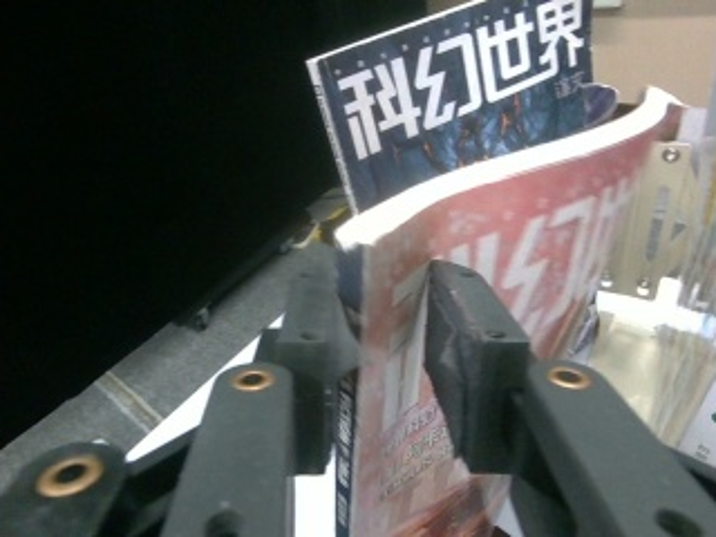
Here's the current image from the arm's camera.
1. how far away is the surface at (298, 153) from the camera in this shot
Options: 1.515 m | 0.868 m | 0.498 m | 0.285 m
1.515 m
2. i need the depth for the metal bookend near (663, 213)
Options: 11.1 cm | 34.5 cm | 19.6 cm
34.5 cm
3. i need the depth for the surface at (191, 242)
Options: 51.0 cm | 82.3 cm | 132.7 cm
132.7 cm
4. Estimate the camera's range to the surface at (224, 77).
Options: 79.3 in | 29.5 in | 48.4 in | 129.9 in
48.4 in
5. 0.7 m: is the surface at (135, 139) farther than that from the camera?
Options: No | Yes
Yes
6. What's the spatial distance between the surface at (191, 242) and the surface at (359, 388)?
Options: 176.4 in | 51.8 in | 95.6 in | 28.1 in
51.8 in
